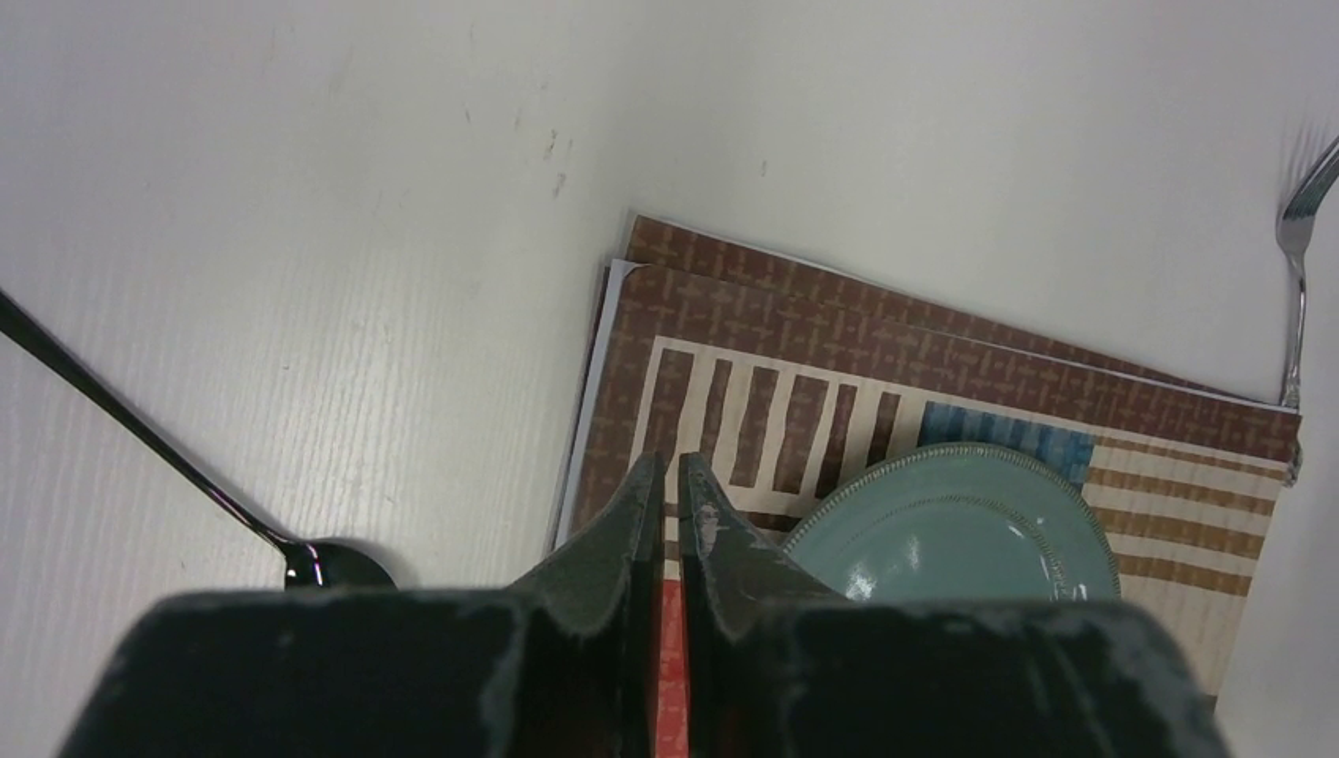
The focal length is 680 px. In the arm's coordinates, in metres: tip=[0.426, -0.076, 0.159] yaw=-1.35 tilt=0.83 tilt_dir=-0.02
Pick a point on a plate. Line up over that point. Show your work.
Plate: at (960, 525)
Spot straight below the gripper: (586, 399)
Error right in the image ≈ 0.182 m
Error up in the image ≈ -0.070 m
Image right, in the arm's axes = (cos(yaw), sin(yaw)) = (cos(-1.35), sin(-1.35)) = (0.219, -0.976)
Image up, in the arm's axes = (-sin(yaw), cos(yaw)) = (0.976, 0.219)
Move = error right * image right + error up * image up = 0.182 * (0.219, -0.976) + (-0.070) * (0.976, 0.219) = (-0.028, -0.193) m
New position = tip + move = (0.426, -0.076) + (-0.028, -0.193) = (0.398, -0.269) m
Distance to move = sqrt((-0.028)^2 + (-0.193)^2) = 0.195 m
Lined up before moving (within 0.02 m)? 0.195 >= 0.02, so no
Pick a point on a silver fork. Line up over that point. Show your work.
Silver fork: at (1295, 225)
Spot straight below the gripper: (586, 399)
Error right in the image ≈ 0.401 m
Error up in the image ≈ 0.084 m
Image right, in the arm's axes = (cos(yaw), sin(yaw)) = (cos(-1.35), sin(-1.35)) = (0.219, -0.976)
Image up, in the arm's axes = (-sin(yaw), cos(yaw)) = (0.976, 0.219)
Move = error right * image right + error up * image up = 0.401 * (0.219, -0.976) + 0.084 * (0.976, 0.219) = (0.170, -0.373) m
New position = tip + move = (0.426, -0.076) + (0.170, -0.373) = (0.596, -0.449) m
Distance to move = sqrt(0.170^2 + (-0.373)^2) = 0.410 m
Lined up before moving (within 0.02 m)? 0.410 >= 0.02, so no
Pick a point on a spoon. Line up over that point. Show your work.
Spoon: at (327, 564)
Spot straight below the gripper: (586, 399)
Error right in the image ≈ -0.102 m
Error up in the image ≈ -0.060 m
Image right, in the arm's axes = (cos(yaw), sin(yaw)) = (cos(-1.35), sin(-1.35)) = (0.219, -0.976)
Image up, in the arm's axes = (-sin(yaw), cos(yaw)) = (0.976, 0.219)
Move = error right * image right + error up * image up = -0.102 * (0.219, -0.976) + (-0.060) * (0.976, 0.219) = (-0.081, 0.086) m
New position = tip + move = (0.426, -0.076) + (-0.081, 0.086) = (0.345, 0.010) m
Distance to move = sqrt((-0.081)^2 + 0.086^2) = 0.118 m
Lined up before moving (within 0.02 m)? 0.118 >= 0.02, so no
